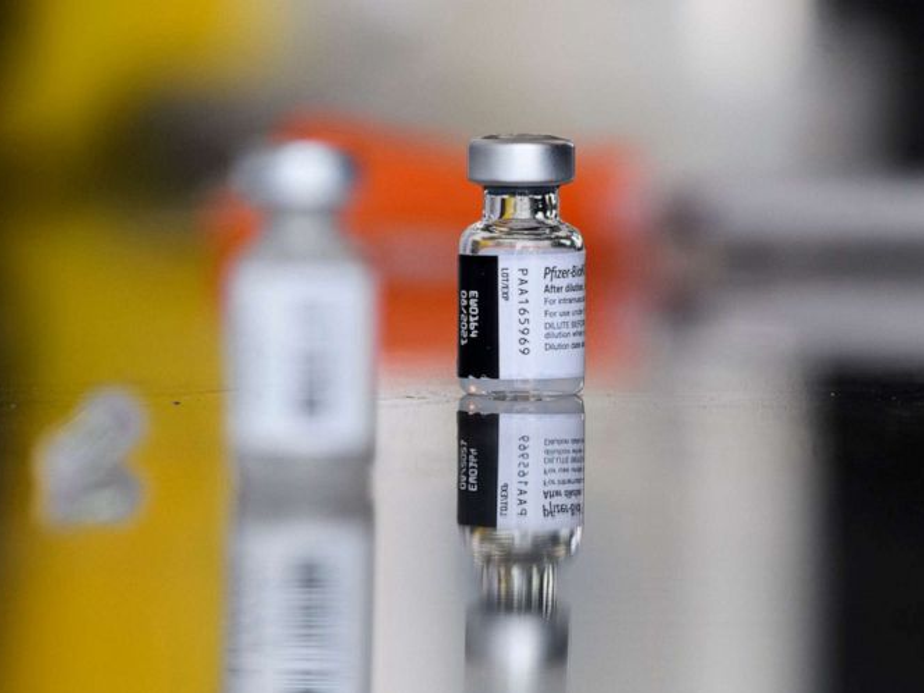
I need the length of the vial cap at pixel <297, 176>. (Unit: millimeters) Around 13 mm.
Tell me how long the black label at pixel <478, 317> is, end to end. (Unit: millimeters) Around 15 mm.
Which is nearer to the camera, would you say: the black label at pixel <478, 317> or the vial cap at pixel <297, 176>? The vial cap.
